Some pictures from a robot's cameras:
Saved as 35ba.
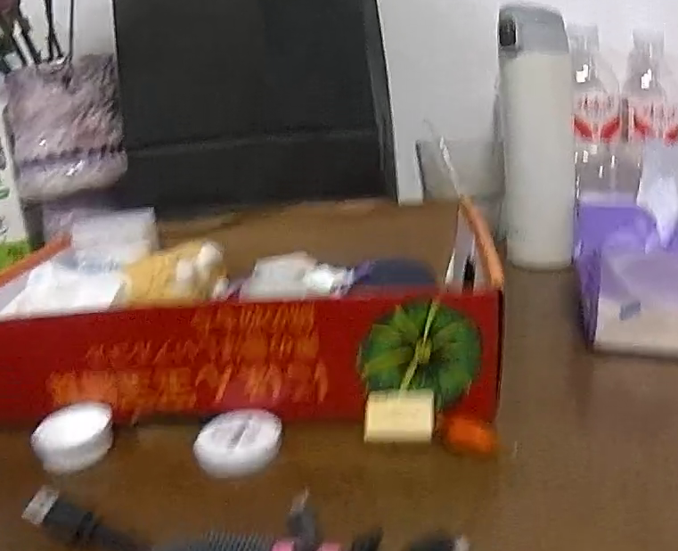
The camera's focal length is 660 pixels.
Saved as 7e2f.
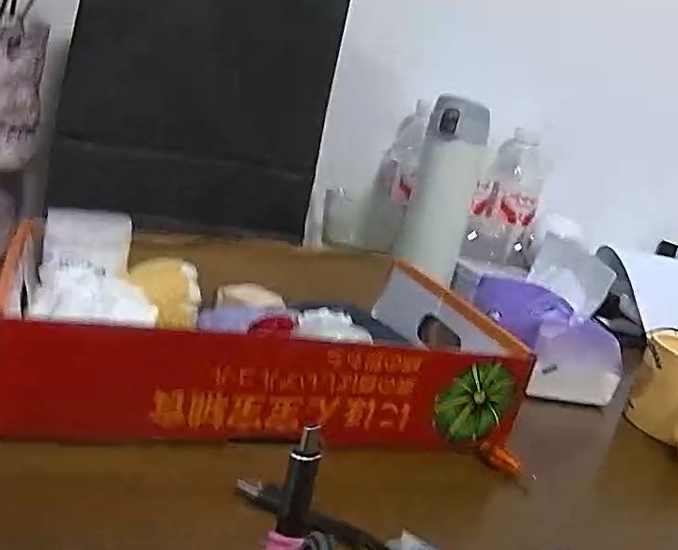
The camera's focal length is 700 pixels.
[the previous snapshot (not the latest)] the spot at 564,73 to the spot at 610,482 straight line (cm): 38.4
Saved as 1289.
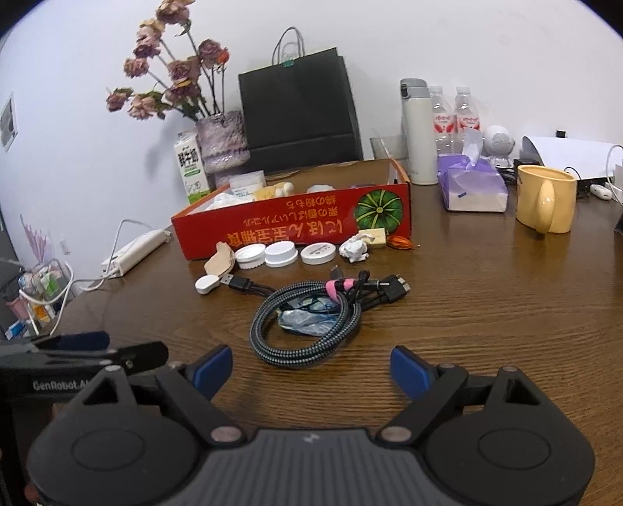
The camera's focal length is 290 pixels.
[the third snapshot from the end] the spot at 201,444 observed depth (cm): 30.3
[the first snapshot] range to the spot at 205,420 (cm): 34.3
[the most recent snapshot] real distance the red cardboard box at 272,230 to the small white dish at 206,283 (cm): 10.8
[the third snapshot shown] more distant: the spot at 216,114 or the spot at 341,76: spot at 216,114
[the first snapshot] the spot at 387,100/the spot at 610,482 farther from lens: spot at 387,100
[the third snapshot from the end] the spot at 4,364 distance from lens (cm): 33.5
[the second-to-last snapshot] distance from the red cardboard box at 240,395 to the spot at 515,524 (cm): 17.1
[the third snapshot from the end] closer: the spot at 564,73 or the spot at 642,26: spot at 564,73
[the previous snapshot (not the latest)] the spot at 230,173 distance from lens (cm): 66.7
